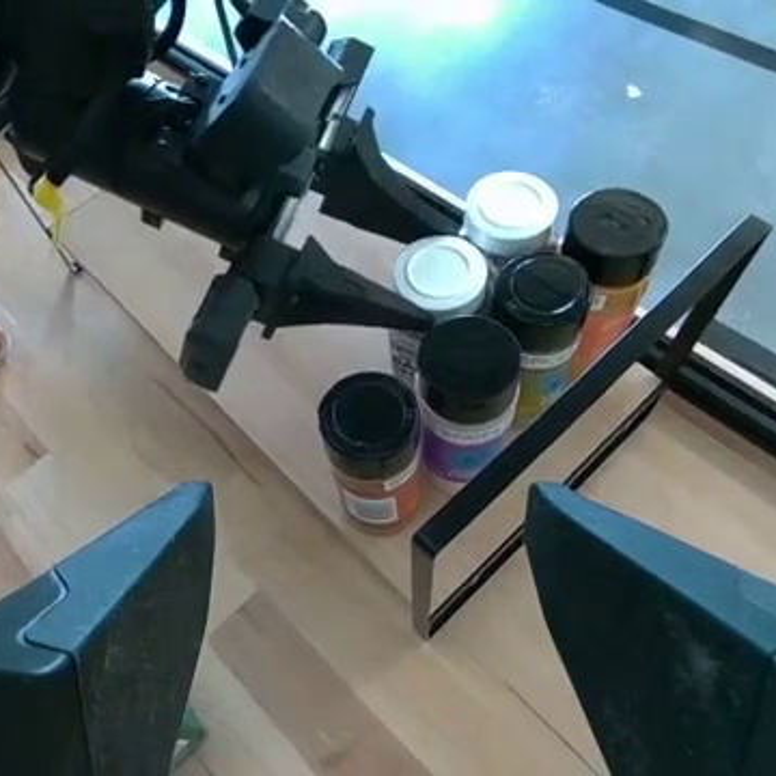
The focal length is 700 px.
If a spotlight crossed the photo starting at the left edge, would it light the white-lidded jar at (514, 201) before or after lighting the centre?
(A) before (B) after
=> (B)
If the orange-labelled jar at (369, 408) were turned to face toward the white-lidded jar at (514, 201), which way would it face in the image, left or right?
(A) right (B) left
=> (A)
If the gripper moved sideways into the black-lidded jar at (470, 352), which side of the gripper, right or left, would lead into the contact, as the camera sees it?
(A) left (B) right
=> (B)
To approach the black-lidded jar at (470, 352) from its side facing toward the gripper, should you come in from the right or left, in the camera's view?
(A) left (B) right
=> (A)
